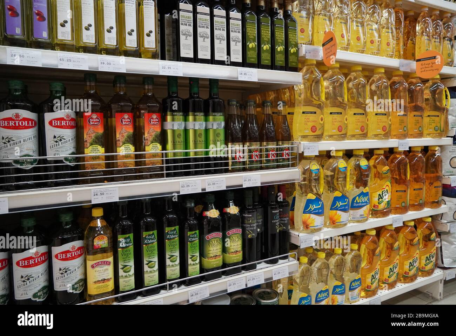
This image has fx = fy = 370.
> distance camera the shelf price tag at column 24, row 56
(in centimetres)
I'd say 87.1 centimetres.
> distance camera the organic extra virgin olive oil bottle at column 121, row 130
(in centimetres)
I'd say 102.3 centimetres.
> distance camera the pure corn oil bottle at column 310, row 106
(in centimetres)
I'd say 131.1 centimetres.
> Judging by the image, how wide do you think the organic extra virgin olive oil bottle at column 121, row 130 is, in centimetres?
That'd be about 7.0 centimetres.
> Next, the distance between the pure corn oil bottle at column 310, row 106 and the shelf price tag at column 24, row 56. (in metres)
approx 0.899 metres
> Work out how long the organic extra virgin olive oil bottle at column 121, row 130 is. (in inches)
It measures roughly 11.6 inches.
